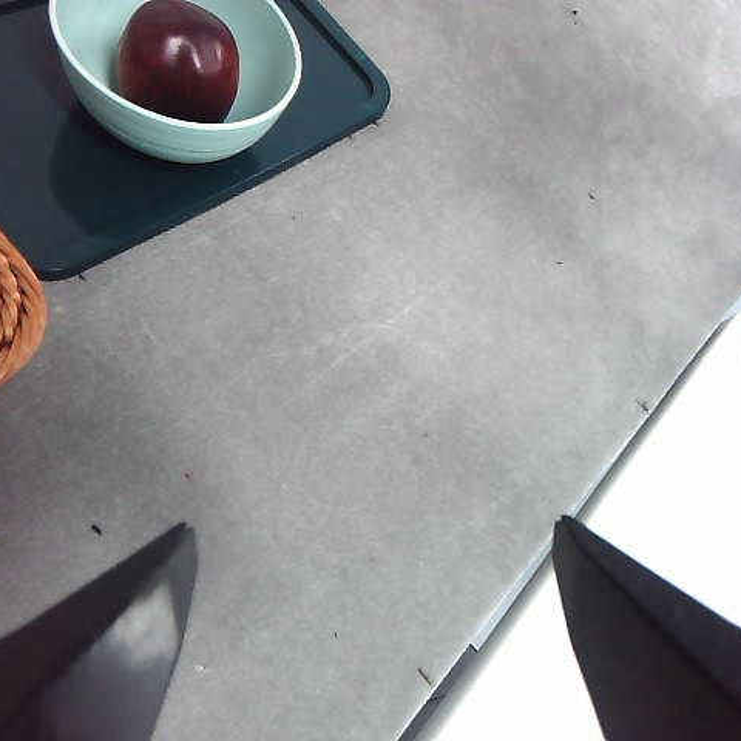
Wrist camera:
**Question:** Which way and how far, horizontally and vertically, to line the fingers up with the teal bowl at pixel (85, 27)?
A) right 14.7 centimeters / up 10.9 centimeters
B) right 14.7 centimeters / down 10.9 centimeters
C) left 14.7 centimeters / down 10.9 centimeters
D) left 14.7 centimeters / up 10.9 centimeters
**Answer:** D)

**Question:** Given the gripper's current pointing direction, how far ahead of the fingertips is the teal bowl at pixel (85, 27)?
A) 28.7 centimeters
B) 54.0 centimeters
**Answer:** A)

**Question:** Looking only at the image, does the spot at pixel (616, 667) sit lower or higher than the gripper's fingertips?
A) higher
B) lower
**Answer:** B)

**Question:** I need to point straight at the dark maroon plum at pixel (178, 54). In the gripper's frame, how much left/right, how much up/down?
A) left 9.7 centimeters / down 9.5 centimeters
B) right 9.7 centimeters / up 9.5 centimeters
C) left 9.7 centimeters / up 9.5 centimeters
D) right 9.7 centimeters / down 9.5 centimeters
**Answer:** C)

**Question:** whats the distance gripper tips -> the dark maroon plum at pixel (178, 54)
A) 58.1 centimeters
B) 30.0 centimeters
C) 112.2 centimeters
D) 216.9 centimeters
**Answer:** B)

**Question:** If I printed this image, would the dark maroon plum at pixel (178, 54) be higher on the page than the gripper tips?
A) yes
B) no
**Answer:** A)

